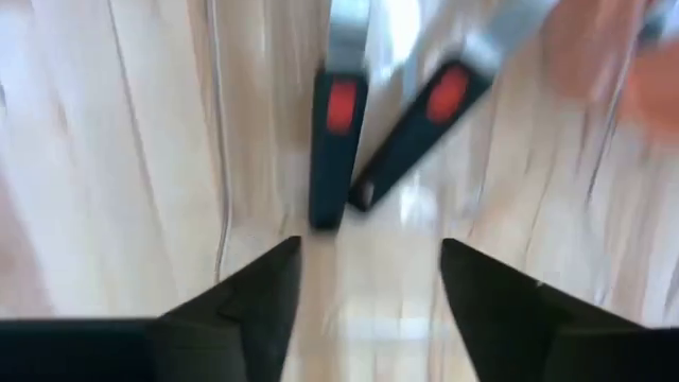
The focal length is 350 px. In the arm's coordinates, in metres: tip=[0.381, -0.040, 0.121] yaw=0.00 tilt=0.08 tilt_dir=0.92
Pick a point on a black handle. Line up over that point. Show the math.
Black handle: at (458, 85)
Where the gripper would land: (350, 177)
Gap right in the image: about 0.046 m
Gap up in the image: about 0.050 m
Image right, in the arm's axes = (cos(yaw), sin(yaw)) = (cos(0.00), sin(0.00)) = (1.000, 0.000)
Image up, in the arm's axes = (-sin(yaw), cos(yaw)) = (0.000, 1.000)
Move = gap right * image right + gap up * image up = 0.046 * (1.000, 0.000) + 0.050 * (0.000, 1.000) = (0.046, 0.050) m
Goal = tip + move = (0.381, -0.040) + (0.046, 0.050) = (0.427, 0.010) m
Distance to move = sqrt(0.046^2 + 0.050^2) = 0.068 m
Lined up before the move (within 0.02 m)? 0.068 >= 0.02, so no
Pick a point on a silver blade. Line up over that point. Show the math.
Silver blade: at (347, 37)
Where the gripper would land: (350, 177)
Gap right in the image: about -0.005 m
Gap up in the image: about 0.070 m
Image right, in the arm's axes = (cos(yaw), sin(yaw)) = (cos(0.00), sin(0.00)) = (1.000, 0.000)
Image up, in the arm's axes = (-sin(yaw), cos(yaw)) = (0.000, 1.000)
Move = gap right * image right + gap up * image up = -0.005 * (1.000, 0.000) + 0.070 * (0.000, 1.000) = (-0.005, 0.070) m
Goal = tip + move = (0.381, -0.040) + (-0.005, 0.070) = (0.376, 0.030) m
Distance to move = sqrt((-0.005)^2 + 0.070^2) = 0.070 m
Lined up before the move (within 0.02 m)? 0.070 >= 0.02, so no
